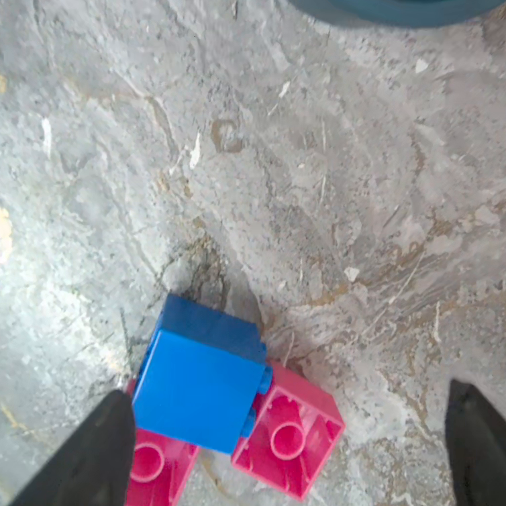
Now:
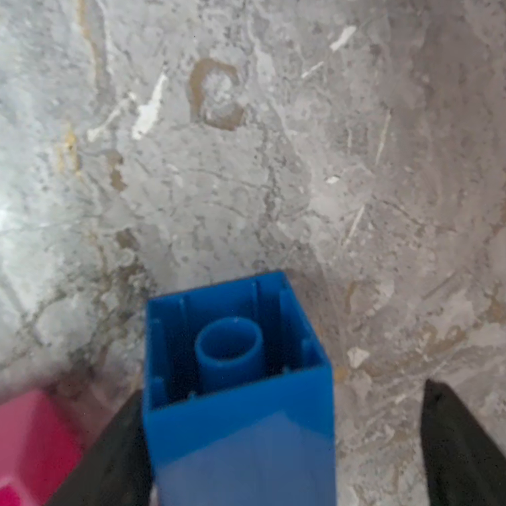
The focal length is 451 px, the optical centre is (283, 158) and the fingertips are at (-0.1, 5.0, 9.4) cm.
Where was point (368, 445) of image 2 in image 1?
[380, 337]
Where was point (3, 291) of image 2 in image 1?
[144, 262]
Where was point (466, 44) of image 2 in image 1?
[356, 72]
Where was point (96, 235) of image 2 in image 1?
[183, 223]
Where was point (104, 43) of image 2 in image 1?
[168, 126]
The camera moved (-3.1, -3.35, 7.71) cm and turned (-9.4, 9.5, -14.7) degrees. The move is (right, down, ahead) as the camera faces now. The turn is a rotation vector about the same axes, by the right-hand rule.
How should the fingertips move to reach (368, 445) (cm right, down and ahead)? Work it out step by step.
Same point in image 1: (380, 337)
Lens distortion: small
Corrected for the turn = (380, 337) rotated by (9.4, -9.5, 14.7) degrees = (265, 263)
Shift in y = 263 − 445 = -182 px
Pixels from centre = 263 − 158 = 105 px
Depth = (focal length × move down − pixels from centre × move ahead) ÷ shift = (451 × (-3.35) − 105 × 7.71) ÷ (-182) = (-1510.85 − 809.55) ÷ (-182) = -2320.4 ÷ (-182) = 12.7 cm
Right of the camera ≈ 2.4 cm
Down from the camera ≈ 7.6 cm
From the fingertips = (right, down, depth) − fingertips = (2.4, 7.6, 12.7) − (-0.1, 5.0, 9.4) = (2.5, 2.6, 3.3) cm
Between the fingers? no
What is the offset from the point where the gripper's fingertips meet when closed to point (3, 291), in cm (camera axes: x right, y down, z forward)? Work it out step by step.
Same point in image 1: (144, 262)
Lens distortion: small
Corrected for the turn = (144, 262) rotated by (9.4, -9.5, 14.7) degrees = (47, 141)
Shift in y = 141 − 291 = -150 px
Pixels from centre = 141 − 158 = -17 px
Depth = (focal length × move down − pixels from centre × move ahead) ÷ shift = (451 × (-3.35) − (-17) × 7.71) ÷ (-150) = (-1510.85 − (-131.07)) ÷ (-150) = -1379.78 ÷ (-150) = 9.2 cm
Right of the camera = (x − centre x) × depth ÷ focal length = (3 − 283) × 9.2 ÷ 451 = -5.7 cm
Down from the camera = (y − centre y) × depth ÷ focal length = (291 − 158) × 9.2 ÷ 451 = 2.7 cm
From the fingertips = (right, down, depth) − fingertips = (-5.7, 2.7, 9.2) − (-0.1, 5.0, 9.4) = (-5.6, -2.3, -0.2) cm
Between the fingers? no
